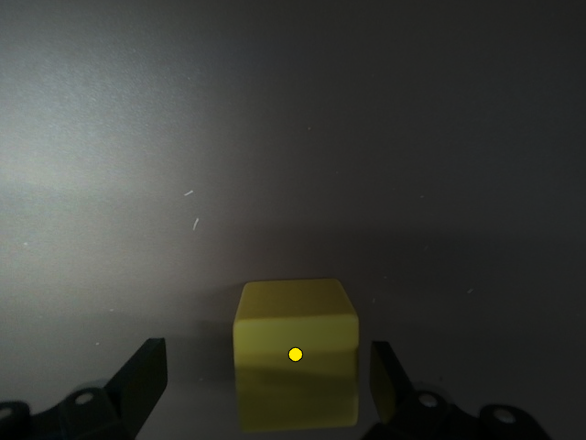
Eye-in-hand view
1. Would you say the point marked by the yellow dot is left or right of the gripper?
right
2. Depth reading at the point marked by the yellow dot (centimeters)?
13.7 cm
